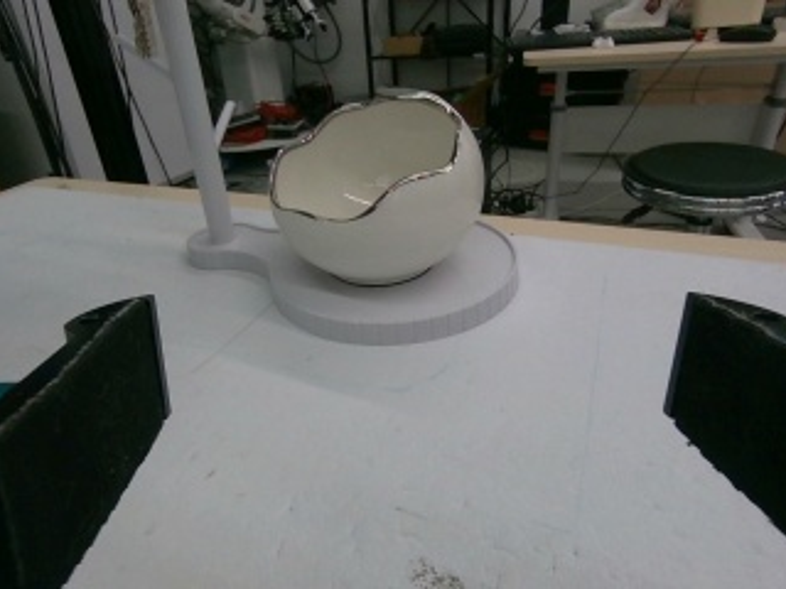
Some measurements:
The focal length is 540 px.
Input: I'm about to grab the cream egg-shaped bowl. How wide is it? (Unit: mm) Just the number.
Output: 121
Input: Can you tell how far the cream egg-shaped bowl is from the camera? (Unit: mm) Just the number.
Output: 286
